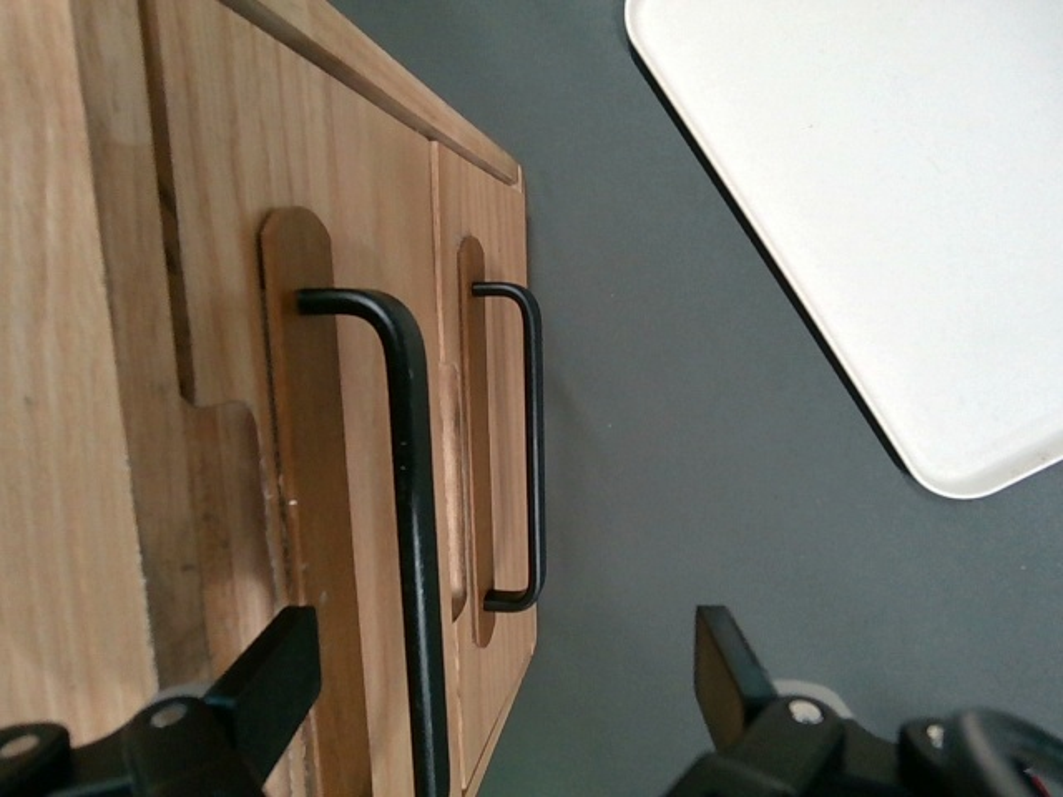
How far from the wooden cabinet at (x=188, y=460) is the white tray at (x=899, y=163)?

About 40.6 centimetres

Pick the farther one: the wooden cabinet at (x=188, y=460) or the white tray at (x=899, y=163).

The white tray

